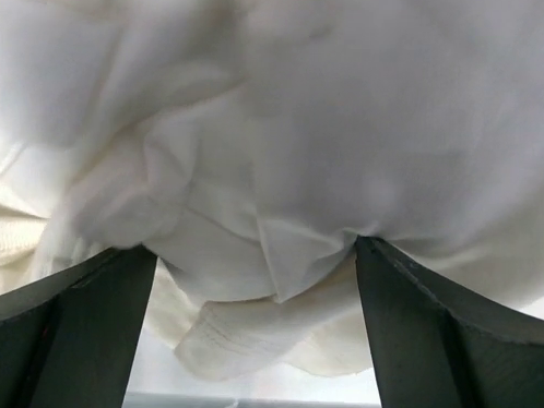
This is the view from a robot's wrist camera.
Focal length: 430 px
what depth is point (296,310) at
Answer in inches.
Estimated at 6.0 inches.
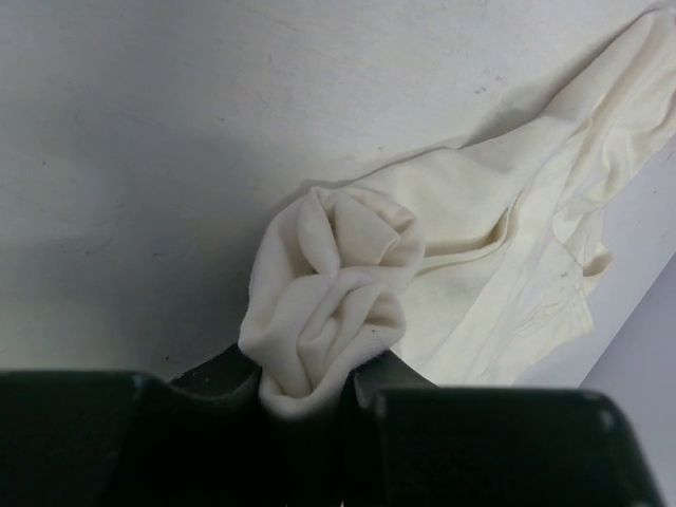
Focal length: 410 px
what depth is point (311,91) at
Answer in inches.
Estimated at 4.3 inches.
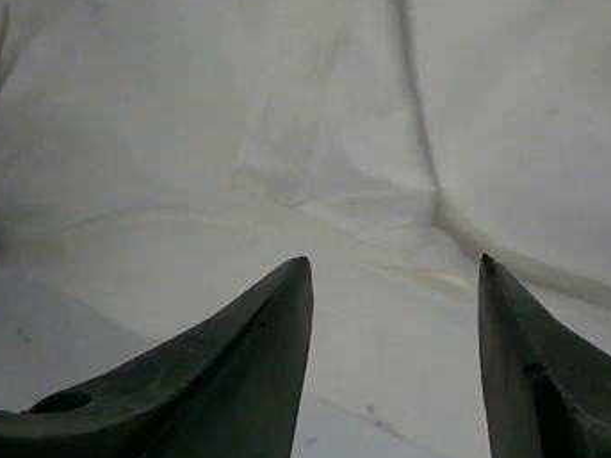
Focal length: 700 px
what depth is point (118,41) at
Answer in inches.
Estimated at 12.0 inches.
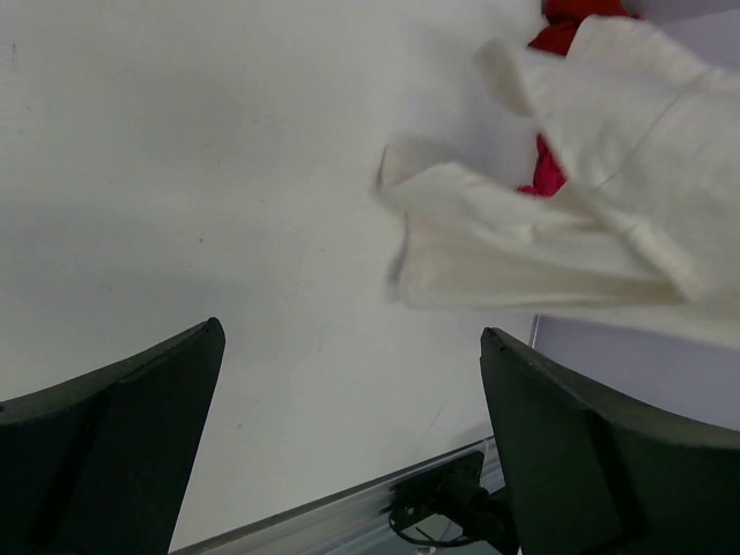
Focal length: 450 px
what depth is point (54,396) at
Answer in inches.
Estimated at 3.3 inches.
